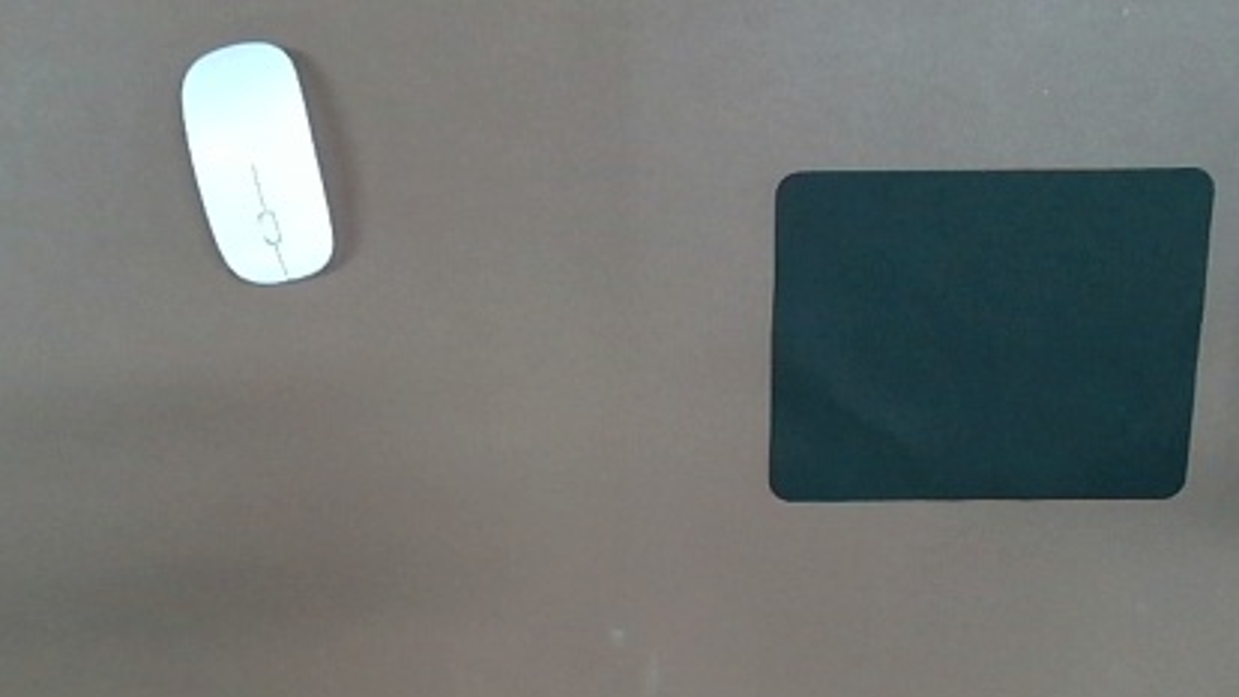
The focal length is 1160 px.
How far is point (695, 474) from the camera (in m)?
0.583
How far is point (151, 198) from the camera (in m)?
0.568
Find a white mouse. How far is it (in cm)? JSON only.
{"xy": [246, 121], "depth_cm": 55.2}
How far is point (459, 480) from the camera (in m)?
0.589
